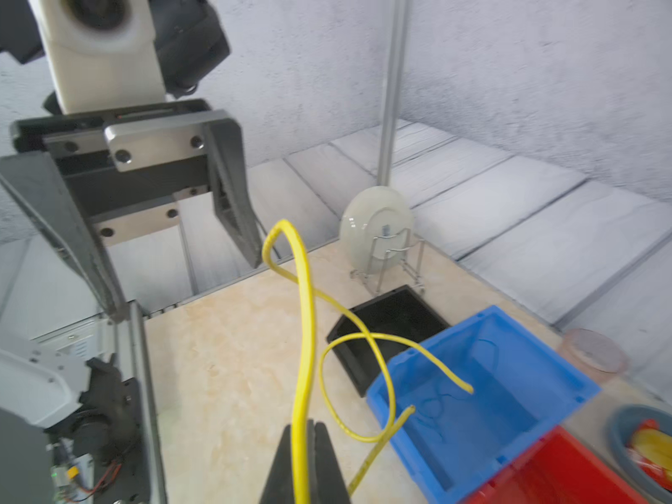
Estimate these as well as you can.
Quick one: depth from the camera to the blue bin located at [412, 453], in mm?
Roughly 358 mm.
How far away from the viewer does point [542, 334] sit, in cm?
Depth: 56.5 cm.
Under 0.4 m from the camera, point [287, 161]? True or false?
false
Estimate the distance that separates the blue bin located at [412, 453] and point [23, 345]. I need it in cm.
Best guess: 46.5 cm.
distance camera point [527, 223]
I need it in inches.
Point [527, 223] sits about 22.7 in away.
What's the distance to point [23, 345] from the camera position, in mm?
Depth: 261 mm.
